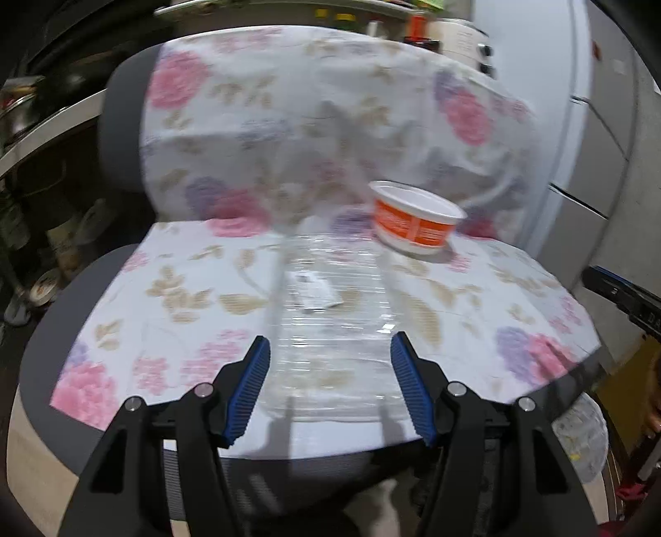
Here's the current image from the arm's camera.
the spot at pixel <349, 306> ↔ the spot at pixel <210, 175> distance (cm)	28.0
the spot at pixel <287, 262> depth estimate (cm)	30.9
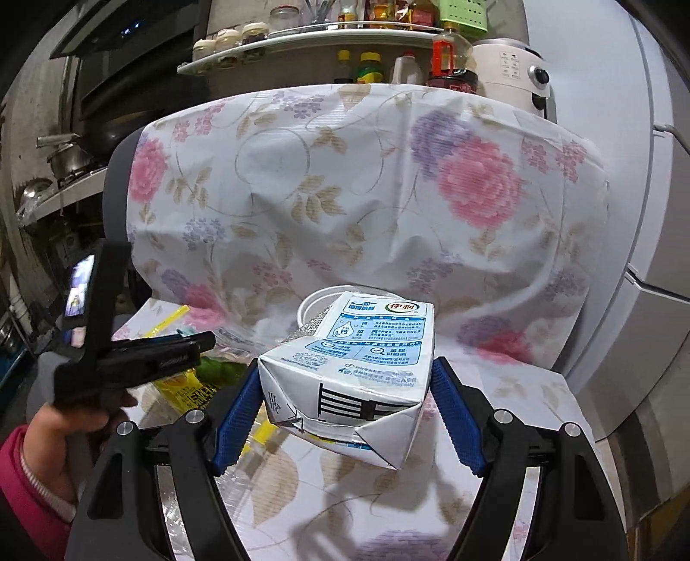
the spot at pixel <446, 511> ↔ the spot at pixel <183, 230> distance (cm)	45.5
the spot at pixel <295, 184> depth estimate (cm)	28.5
